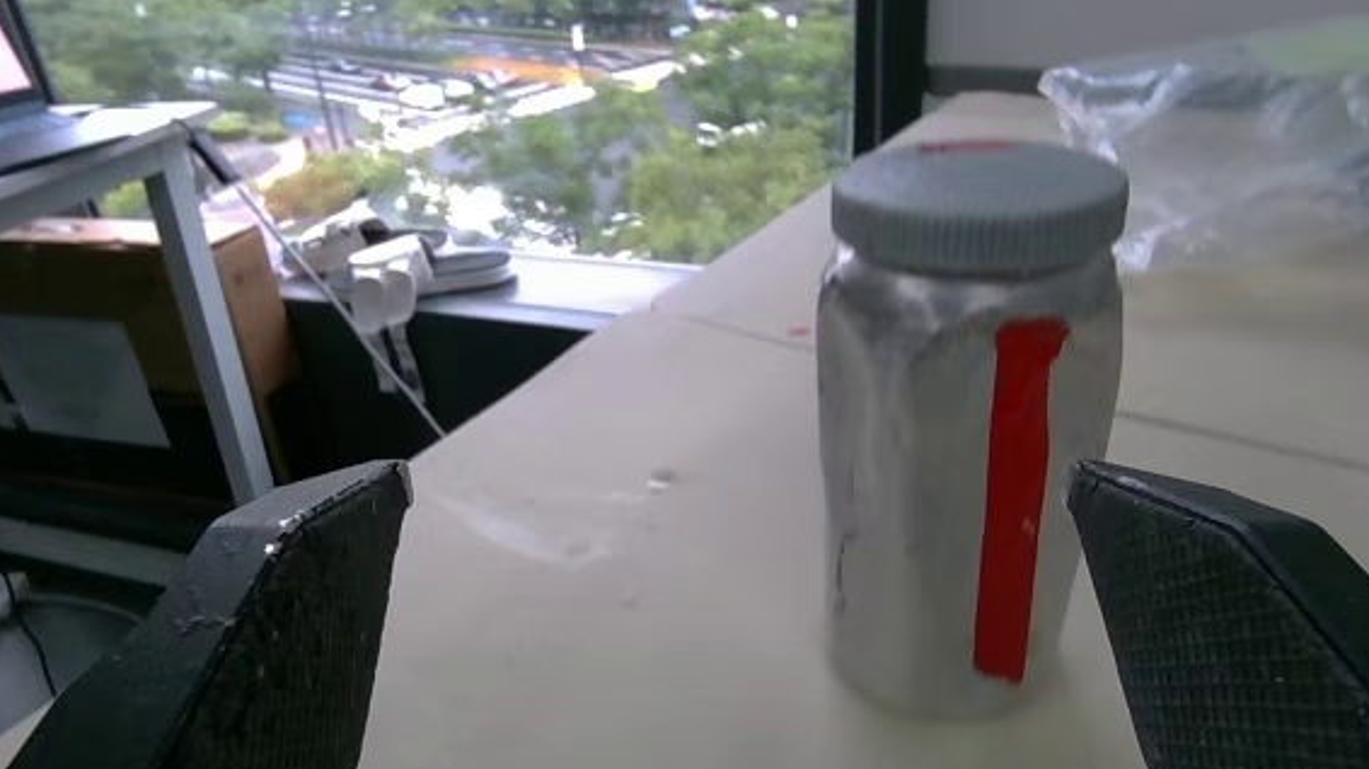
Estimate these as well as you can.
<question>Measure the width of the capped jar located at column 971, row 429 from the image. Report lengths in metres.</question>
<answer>approximately 0.049 m</answer>
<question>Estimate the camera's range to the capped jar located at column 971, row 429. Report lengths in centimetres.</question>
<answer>approximately 15.5 cm</answer>
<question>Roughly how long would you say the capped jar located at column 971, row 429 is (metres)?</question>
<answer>approximately 0.106 m</answer>
